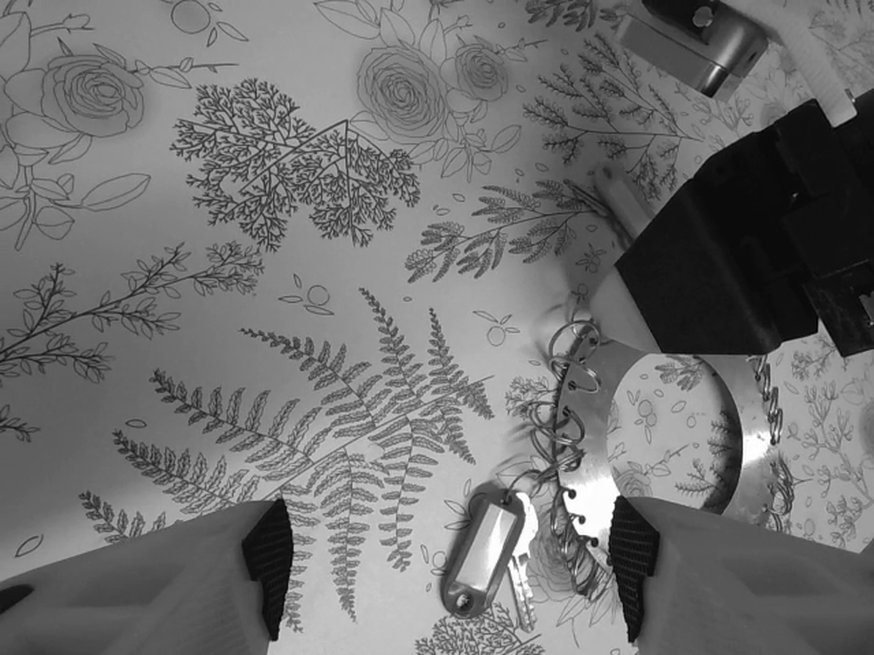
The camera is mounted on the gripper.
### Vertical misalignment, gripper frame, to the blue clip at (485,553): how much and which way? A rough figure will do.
9 centimeters down

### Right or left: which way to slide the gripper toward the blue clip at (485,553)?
right

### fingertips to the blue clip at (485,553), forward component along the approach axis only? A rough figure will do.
about 7 centimeters

